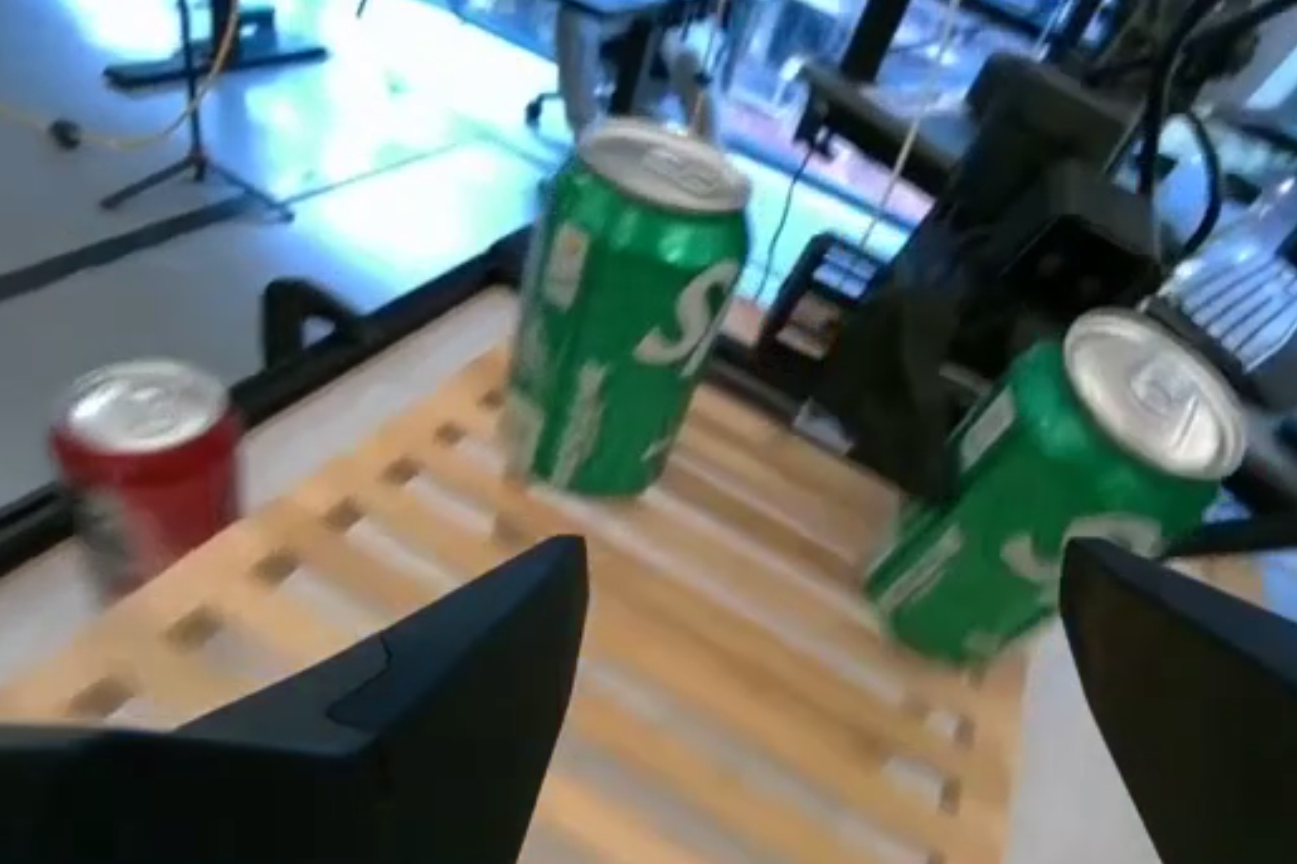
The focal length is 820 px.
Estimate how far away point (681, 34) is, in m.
2.15
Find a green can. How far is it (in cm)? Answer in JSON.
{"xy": [635, 253], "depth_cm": 22.9}
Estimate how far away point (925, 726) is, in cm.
26.8
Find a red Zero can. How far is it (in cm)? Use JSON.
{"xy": [149, 426], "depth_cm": 32.0}
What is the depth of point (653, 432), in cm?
27.7
